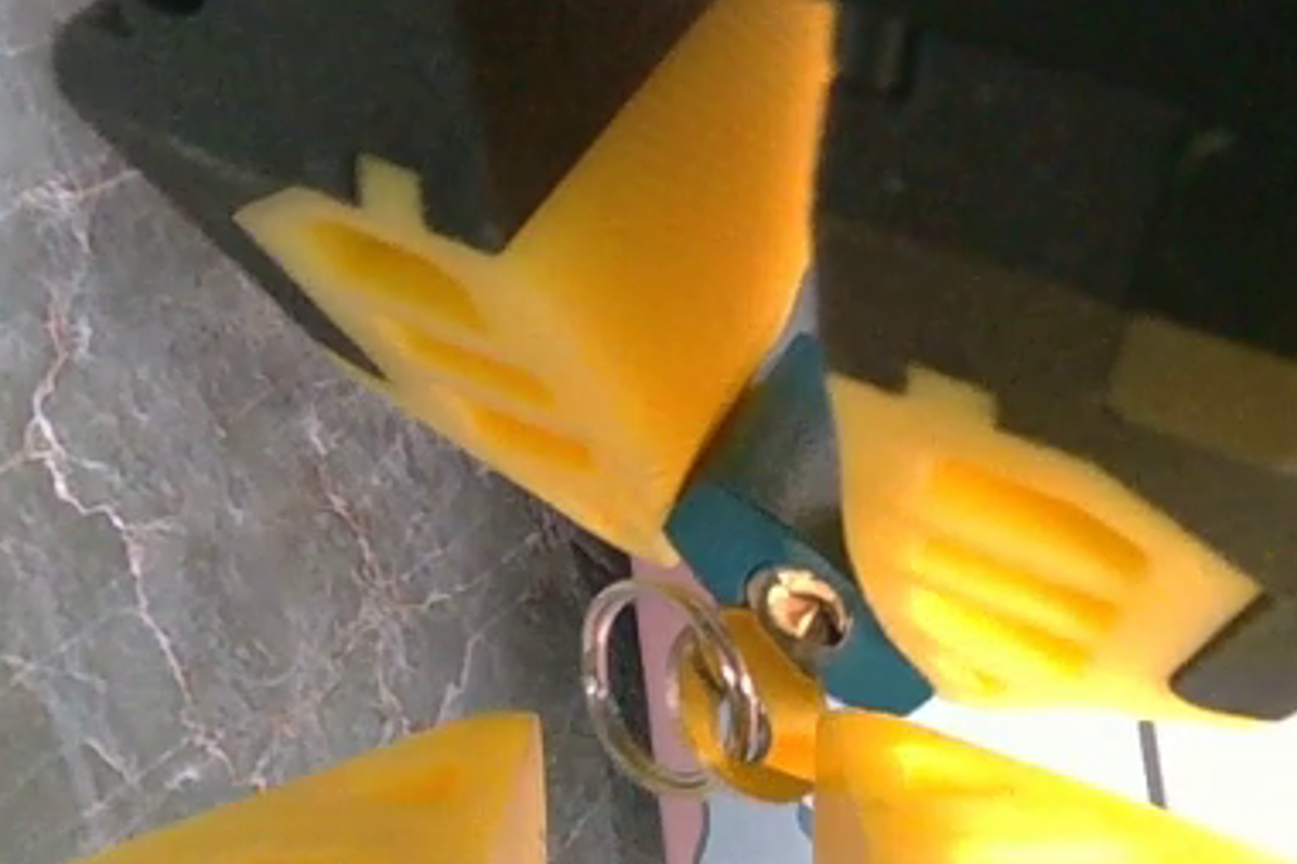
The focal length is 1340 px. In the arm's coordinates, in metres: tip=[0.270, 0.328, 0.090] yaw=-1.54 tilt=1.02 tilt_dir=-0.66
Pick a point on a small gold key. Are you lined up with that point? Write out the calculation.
Small gold key: at (769, 684)
Spot straight below the gripper: (178, 724)
Error right in the image: about 0.012 m
Error up in the image: about 0.006 m
Image right, in the arm's axes = (cos(yaw), sin(yaw)) = (cos(-1.54), sin(-1.54)) = (0.031, -1.000)
Image up, in the arm's axes = (-sin(yaw), cos(yaw)) = (1.000, 0.031)
Move = error right * image right + error up * image up = 0.012 * (0.031, -1.000) + 0.006 * (1.000, 0.031) = (0.006, -0.012) m
Goal = tip + move = (0.270, 0.328) + (0.006, -0.012) = (0.276, 0.316) m
Length of the move = sqrt(0.006^2 + (-0.012)^2) = 0.013 m
Lined up (within 0.02 m)? 0.013 < 0.02, so yes
